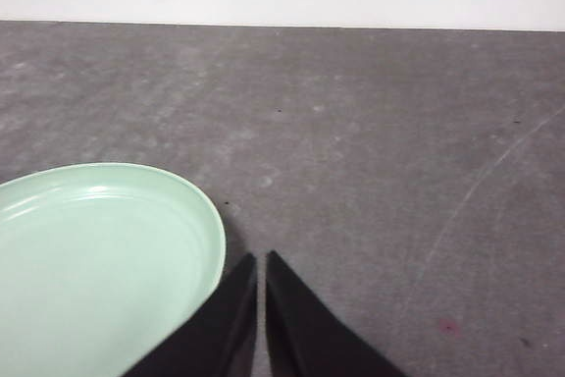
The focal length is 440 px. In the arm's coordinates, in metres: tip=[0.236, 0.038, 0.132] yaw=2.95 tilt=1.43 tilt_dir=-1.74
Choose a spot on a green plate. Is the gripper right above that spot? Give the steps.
Green plate: pixel (66, 270)
Where the gripper would land: below the image
Gap right in the image ~ -0.134 m
Gap up in the image ~ 0.120 m
Image right, in the arm's axes = (cos(yaw), sin(yaw)) = (cos(2.95), sin(2.95)) = (-0.982, 0.190)
Image up, in the arm's axes = (-sin(yaw), cos(yaw)) = (-0.190, -0.982)
Move = gap right * image right + gap up * image up = -0.134 * (-0.982, 0.190) + 0.120 * (-0.190, -0.982) = (0.109, -0.143) m
Goal = tip + move = (0.236, 0.038) + (0.109, -0.143) = (0.345, -0.105) m
Length of the move = sqrt(0.109**2 + (-0.143)**2) = 0.180 m
Lined up (within 0.02 m)? 0.180 >= 0.02, so no
